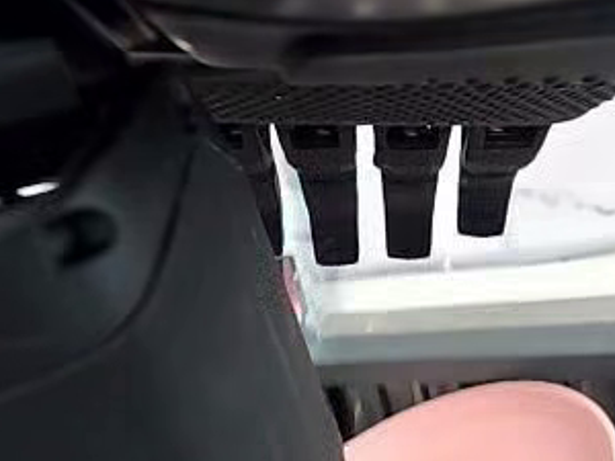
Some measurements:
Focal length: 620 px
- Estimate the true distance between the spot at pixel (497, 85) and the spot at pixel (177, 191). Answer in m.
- 0.039 m
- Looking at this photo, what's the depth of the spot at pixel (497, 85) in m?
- 0.071 m
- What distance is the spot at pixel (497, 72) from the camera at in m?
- 0.067 m
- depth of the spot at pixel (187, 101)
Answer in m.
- 0.063 m
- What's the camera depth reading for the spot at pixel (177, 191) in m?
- 0.059 m
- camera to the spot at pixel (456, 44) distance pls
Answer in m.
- 0.060 m
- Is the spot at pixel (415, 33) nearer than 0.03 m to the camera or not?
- nope
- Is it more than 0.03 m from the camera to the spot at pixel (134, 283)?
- yep
